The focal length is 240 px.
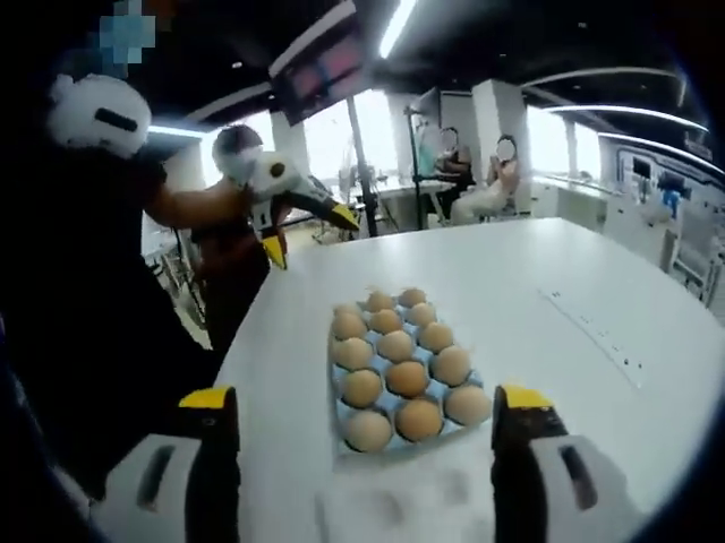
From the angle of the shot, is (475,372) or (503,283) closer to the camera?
(475,372)

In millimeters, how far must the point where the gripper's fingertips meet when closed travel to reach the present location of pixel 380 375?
110

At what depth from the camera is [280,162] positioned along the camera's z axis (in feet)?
0.952

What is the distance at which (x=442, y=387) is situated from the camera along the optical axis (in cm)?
20.3

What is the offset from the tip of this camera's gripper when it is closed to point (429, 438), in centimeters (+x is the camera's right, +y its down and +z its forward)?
(4.2, 7.7, 3.1)

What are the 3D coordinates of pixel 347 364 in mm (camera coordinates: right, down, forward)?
(-19, 92, 240)

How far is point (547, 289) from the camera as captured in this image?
0.361 meters

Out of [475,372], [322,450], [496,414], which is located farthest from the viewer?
[475,372]

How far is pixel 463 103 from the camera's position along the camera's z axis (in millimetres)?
3225

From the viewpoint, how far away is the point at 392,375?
0.220m

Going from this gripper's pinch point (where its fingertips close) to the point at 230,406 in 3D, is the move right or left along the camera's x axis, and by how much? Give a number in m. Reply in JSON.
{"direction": "left", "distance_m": 0.071}

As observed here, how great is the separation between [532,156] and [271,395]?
186.60 inches

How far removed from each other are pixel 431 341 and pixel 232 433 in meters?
0.221

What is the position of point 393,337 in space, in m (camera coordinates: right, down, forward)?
(0.031, 0.065, 0.255)

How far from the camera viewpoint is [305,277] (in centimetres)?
56.4

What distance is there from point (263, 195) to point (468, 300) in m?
0.365

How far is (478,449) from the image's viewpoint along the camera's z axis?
0.138 m

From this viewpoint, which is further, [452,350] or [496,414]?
[452,350]

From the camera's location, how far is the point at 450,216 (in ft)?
7.385

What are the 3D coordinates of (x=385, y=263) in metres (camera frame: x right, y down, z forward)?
(0.049, -0.036, 0.569)

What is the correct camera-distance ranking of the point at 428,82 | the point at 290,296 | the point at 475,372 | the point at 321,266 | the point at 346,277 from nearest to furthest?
the point at 475,372, the point at 290,296, the point at 346,277, the point at 321,266, the point at 428,82

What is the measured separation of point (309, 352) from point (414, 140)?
1927mm

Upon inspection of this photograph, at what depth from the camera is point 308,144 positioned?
12.113 feet

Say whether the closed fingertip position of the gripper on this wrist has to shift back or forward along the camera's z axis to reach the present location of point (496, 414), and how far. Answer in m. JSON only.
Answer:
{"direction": "back", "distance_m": 0.044}

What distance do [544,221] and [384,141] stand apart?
3.567 m

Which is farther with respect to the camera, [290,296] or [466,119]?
[466,119]

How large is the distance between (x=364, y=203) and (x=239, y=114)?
4.271 metres
